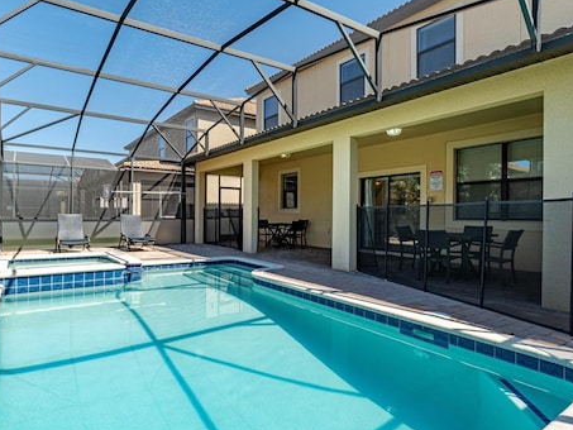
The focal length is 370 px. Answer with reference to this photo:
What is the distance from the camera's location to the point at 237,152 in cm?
1079

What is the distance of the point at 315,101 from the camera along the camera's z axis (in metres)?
10.8

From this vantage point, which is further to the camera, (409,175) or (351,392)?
(409,175)

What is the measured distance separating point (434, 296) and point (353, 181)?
290 cm

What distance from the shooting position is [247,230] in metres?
10.5

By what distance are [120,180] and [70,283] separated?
21.8ft

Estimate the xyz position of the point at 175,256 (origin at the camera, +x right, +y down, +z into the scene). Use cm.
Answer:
(-306, 113, 970)

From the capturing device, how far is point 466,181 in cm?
846

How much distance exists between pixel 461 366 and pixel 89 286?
6.56 m

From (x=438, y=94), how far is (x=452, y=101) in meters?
0.28

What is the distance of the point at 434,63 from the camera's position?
822 cm

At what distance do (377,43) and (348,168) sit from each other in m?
2.36

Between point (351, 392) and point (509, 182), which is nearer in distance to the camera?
point (351, 392)

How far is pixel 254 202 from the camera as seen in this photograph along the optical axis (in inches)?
405

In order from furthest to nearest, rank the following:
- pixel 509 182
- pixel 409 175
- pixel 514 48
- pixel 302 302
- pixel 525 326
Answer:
pixel 409 175, pixel 509 182, pixel 302 302, pixel 514 48, pixel 525 326

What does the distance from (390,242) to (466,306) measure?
1.99 metres

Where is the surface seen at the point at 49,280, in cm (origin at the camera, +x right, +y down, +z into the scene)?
(-450, 124, 651)

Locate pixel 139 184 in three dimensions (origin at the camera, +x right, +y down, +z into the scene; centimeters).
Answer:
(-536, -112, 1280)

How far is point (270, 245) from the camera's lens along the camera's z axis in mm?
12759

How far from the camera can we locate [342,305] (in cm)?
537

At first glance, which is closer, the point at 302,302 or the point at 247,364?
the point at 247,364

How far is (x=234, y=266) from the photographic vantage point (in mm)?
9090

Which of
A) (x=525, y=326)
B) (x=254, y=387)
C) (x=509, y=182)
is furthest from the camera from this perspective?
(x=509, y=182)
